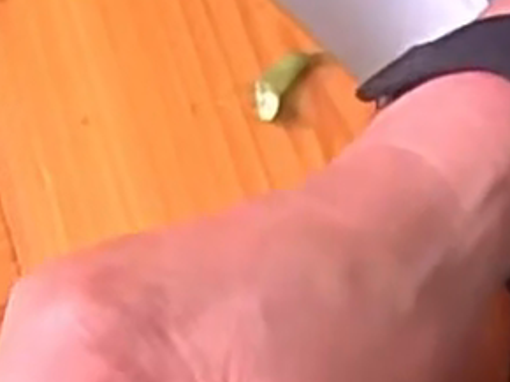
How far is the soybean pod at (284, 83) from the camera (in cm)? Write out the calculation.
Edges: (304, 51), (259, 120)
Actual span ≈ 2.2 cm
Apparent span = sqrt((304 - 259)^2 + (120 - 51)^2) = 82 px
Focal length ≈ 1250 px
Depth = focal length * actual span / apparent span = 1250 * 2.2 / 82 = 33.5 cm
